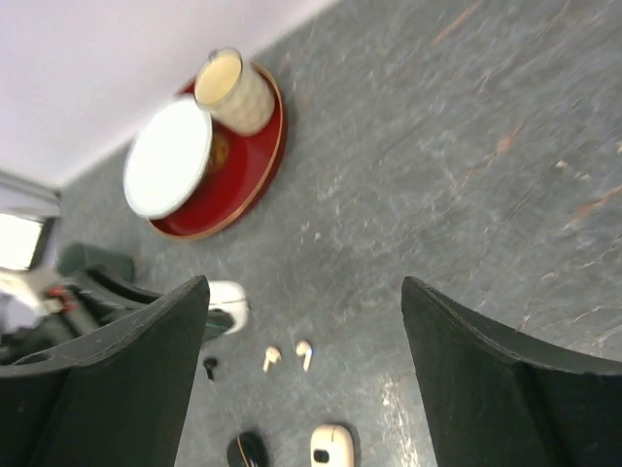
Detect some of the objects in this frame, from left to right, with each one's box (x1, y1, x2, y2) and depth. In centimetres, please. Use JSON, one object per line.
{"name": "white plate", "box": [123, 95, 212, 219], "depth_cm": 64.8}
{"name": "red round tray", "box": [150, 64, 288, 239], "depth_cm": 57.1}
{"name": "beige mug", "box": [194, 49, 275, 136], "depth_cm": 50.1}
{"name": "white computer mouse", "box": [208, 281, 249, 334], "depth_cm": 31.2}
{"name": "white wireless earbud", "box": [263, 346, 281, 373], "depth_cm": 45.0}
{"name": "white wireless earbud", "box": [295, 341, 313, 372], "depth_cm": 43.4}
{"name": "white computer mouse", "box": [310, 424, 355, 467], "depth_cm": 37.4}

